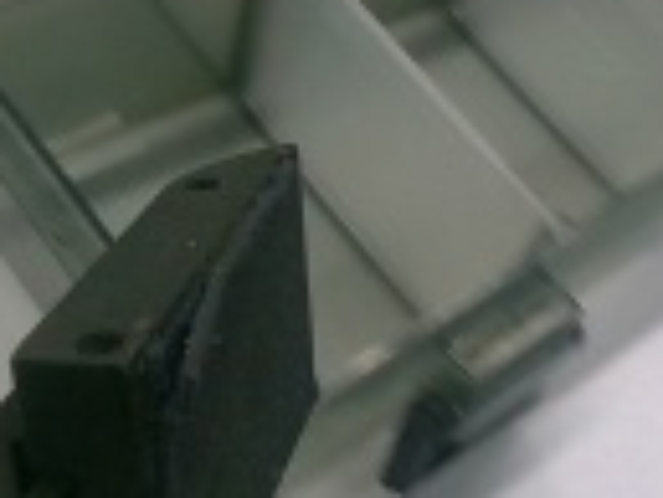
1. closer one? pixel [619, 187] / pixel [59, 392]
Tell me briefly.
Between pixel [619, 187] and pixel [59, 392], the one more in the foreground is pixel [59, 392].
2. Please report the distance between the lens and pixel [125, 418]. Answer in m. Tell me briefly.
In camera coordinates, pixel [125, 418] has a depth of 0.065 m.
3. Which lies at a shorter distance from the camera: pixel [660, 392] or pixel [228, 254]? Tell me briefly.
Comparing pixel [660, 392] and pixel [228, 254], the smaller distance from the camera belongs to pixel [228, 254].
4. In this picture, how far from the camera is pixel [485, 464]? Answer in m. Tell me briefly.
Relative to the camera, pixel [485, 464] sits at a depth of 0.168 m.
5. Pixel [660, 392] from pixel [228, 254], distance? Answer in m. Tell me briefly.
The vector from pixel [660, 392] to pixel [228, 254] has a length of 0.122 m.
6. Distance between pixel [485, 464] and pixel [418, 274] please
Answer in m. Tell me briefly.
The Euclidean distance from pixel [485, 464] to pixel [418, 274] measures 0.031 m.
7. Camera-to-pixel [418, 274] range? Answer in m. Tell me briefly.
Pixel [418, 274] is at a depth of 0.172 m.
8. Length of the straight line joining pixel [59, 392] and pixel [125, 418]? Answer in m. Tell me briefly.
The distance from pixel [59, 392] to pixel [125, 418] is 0.004 m.
